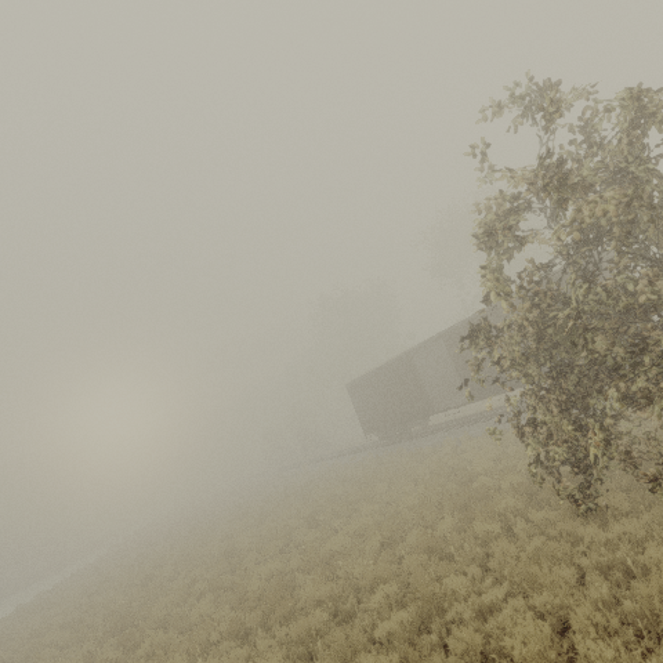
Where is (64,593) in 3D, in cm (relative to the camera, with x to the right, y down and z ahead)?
(-1479, 1461, 2730)

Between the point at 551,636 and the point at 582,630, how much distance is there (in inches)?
26.7

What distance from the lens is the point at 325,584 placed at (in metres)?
10.1

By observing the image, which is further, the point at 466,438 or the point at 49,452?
the point at 49,452

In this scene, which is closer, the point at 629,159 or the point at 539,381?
the point at 629,159

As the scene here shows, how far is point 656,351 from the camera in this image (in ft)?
20.4

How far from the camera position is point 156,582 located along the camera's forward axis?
18361 millimetres

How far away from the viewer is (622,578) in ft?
19.9

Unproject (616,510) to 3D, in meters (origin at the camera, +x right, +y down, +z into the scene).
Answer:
(4.89, 3.05, 7.29)

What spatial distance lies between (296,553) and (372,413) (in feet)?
49.0

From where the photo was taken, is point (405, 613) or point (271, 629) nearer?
point (405, 613)

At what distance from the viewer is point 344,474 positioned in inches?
1023

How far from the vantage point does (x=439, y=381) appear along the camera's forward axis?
27.6 m

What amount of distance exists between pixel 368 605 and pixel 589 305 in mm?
6433

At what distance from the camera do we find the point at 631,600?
573 centimetres

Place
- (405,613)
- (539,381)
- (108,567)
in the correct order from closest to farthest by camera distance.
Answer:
(405,613), (539,381), (108,567)

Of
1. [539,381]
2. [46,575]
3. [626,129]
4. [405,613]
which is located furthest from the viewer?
[46,575]

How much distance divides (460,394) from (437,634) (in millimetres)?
20505

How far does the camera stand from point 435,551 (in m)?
9.43

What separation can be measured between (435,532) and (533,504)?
89.7 inches

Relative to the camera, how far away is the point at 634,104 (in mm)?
5943
